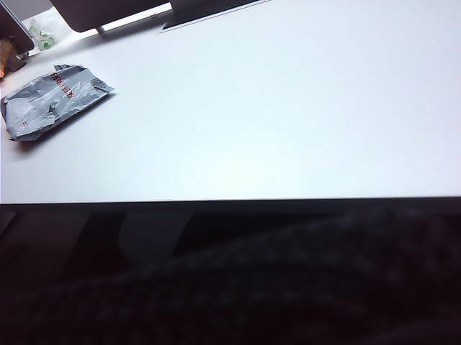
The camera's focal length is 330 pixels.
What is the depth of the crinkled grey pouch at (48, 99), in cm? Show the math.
Real span ≈ 21.6 cm
Edge pixels: (5, 126), (92, 74)
Span in pixels = √((92 - 5)² + (126 - 74)²) = 101 px
Depth = focal length · real span / span in pixels = 330 · 21.6 / 101 = 70.6 cm
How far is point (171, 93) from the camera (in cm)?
61.4
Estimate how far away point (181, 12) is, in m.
0.944
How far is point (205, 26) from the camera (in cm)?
80.4
